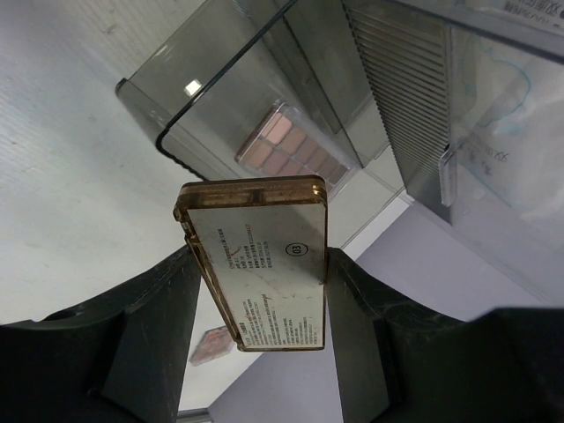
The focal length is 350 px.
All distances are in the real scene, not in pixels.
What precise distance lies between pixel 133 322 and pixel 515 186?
0.192 m

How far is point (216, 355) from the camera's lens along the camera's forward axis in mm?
551

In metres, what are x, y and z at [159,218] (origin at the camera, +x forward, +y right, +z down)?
(0.301, -0.101, 0.004)

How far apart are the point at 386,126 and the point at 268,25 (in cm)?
11.5

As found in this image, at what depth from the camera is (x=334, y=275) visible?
0.123 m

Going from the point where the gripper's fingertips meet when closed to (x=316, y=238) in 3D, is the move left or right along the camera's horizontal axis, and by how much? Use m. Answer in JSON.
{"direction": "right", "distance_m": 0.020}

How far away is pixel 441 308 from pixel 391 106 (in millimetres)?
622

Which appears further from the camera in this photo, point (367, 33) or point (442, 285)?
point (442, 285)

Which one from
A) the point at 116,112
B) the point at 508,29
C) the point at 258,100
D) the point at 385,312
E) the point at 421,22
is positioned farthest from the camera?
the point at 258,100

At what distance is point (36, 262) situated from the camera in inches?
9.83

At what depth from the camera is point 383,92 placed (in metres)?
0.180

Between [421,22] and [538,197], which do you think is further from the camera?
[538,197]

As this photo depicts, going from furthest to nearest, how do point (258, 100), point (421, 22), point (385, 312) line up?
point (258, 100) → point (421, 22) → point (385, 312)

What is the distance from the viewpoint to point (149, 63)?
15.5cm

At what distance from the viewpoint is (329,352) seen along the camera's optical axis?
2.387ft

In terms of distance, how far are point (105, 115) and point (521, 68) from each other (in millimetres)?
221

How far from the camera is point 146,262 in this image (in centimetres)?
32.4

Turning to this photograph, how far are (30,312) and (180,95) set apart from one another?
0.246 meters

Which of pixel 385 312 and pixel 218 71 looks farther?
pixel 218 71

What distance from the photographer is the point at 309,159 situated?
273 millimetres

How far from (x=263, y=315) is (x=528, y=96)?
15.2 centimetres

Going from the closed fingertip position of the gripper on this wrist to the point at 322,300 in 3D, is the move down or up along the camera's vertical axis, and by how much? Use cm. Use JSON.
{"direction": "down", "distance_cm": 2.2}

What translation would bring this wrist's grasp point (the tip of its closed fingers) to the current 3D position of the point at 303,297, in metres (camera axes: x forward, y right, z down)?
(0.008, 0.018, 0.021)

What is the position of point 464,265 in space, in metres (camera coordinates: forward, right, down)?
(0.705, 0.389, 0.104)

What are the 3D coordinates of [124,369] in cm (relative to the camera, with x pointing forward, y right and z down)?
(7.4, -3.3, 3.4)

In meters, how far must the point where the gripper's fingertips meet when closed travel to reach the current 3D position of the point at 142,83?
0.091

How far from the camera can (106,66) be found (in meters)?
0.200
